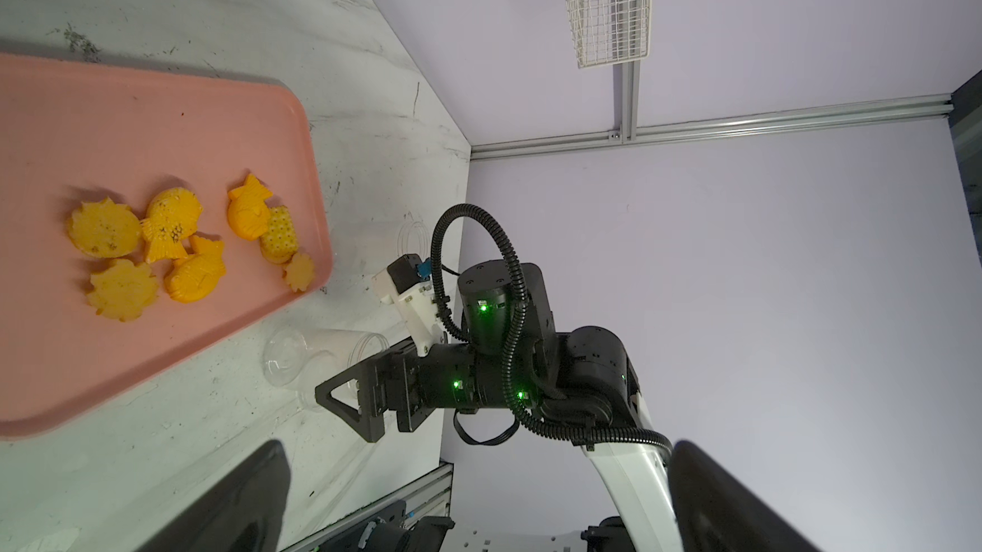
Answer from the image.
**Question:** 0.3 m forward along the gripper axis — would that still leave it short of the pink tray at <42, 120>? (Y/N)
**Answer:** N

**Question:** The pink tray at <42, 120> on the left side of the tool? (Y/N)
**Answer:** Y

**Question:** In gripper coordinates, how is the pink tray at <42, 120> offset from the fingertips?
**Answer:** 0.293 m to the left, 0.047 m up, 0.197 m forward

